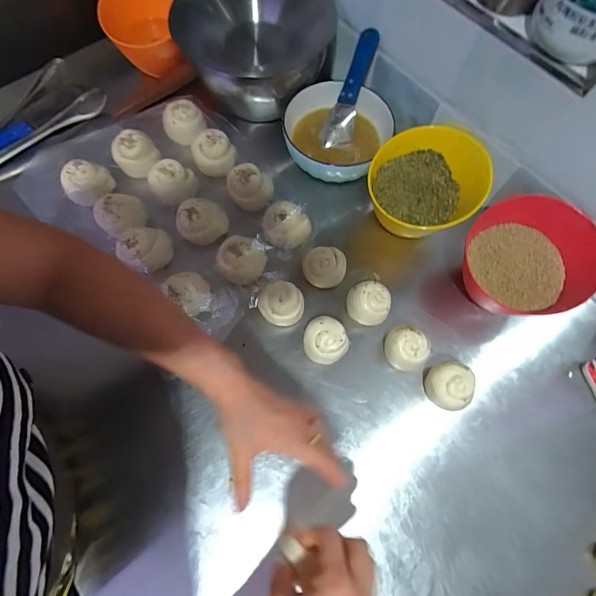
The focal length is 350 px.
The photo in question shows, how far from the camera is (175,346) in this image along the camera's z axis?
349 mm

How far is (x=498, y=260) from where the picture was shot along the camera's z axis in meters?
0.505

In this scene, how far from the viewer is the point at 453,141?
0.522 m

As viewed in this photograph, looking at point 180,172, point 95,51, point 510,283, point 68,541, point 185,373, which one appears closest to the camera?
point 185,373

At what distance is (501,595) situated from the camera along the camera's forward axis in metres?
0.413

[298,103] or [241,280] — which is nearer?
[241,280]

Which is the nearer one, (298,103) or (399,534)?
(399,534)

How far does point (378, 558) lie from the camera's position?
0.433 m

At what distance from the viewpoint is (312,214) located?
2.282 feet

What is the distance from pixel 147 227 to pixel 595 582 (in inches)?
29.74

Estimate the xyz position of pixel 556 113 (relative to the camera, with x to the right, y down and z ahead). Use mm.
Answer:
(359, -257, 490)

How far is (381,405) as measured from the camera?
0.495 meters

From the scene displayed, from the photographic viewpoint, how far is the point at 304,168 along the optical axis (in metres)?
0.577

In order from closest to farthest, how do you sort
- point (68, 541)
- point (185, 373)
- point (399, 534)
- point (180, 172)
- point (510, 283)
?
point (185, 373)
point (68, 541)
point (399, 534)
point (510, 283)
point (180, 172)

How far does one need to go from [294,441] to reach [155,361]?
0.163 m

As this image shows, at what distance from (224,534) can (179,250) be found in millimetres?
395

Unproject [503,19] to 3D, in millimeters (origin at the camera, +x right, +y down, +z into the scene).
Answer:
(272, -369, 468)

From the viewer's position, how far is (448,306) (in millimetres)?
614

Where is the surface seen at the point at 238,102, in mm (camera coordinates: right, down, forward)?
(-101, -333, 601)

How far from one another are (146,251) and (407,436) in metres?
0.449

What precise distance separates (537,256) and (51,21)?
1.123 meters

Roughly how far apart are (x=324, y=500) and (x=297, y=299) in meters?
0.263

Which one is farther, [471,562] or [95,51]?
[95,51]
